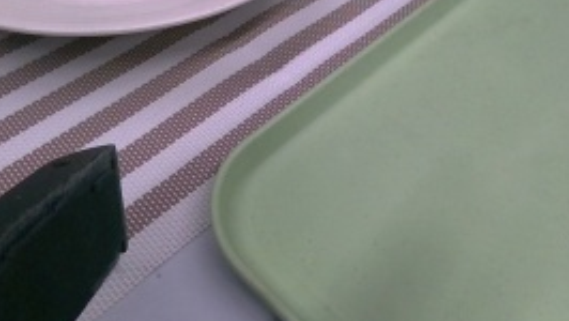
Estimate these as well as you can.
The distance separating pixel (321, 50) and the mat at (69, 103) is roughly eleven centimetres.
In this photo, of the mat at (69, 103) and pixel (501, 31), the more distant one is pixel (501, 31).
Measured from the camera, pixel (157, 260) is sixteen centimetres away.
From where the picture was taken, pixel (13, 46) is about twenty-one centimetres away.
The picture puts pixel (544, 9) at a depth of twenty-four centimetres.
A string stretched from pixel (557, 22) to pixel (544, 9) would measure one centimetre.
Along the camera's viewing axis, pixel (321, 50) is twenty-two centimetres out.
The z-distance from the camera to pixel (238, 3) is eighteen centimetres.
